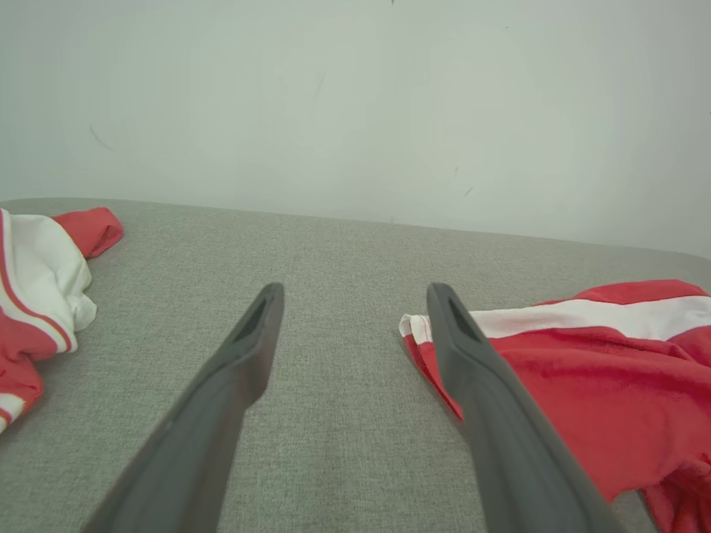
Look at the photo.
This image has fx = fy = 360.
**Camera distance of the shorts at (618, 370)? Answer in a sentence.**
It's roughly 0.239 meters from the lens.

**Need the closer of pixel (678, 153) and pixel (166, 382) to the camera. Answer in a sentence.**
Pixel (166, 382) is nearer.

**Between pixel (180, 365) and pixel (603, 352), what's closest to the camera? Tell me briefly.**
Pixel (180, 365), I think.

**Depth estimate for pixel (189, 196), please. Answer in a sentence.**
Pixel (189, 196) sits about 0.559 meters away.

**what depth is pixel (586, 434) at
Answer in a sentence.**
The camera is 0.218 meters from pixel (586, 434).

